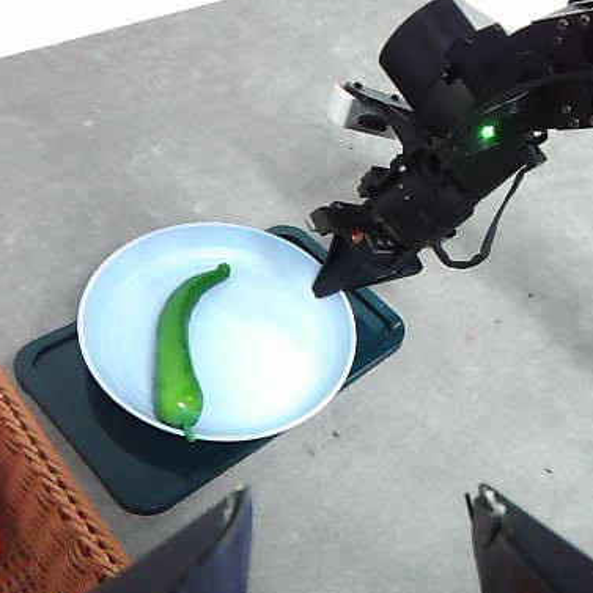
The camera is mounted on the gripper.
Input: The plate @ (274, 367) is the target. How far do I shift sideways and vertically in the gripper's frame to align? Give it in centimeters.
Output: 6.9 cm to the left / 12.2 cm down
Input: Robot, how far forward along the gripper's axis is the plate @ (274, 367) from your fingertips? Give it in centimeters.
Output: About 40.0 cm
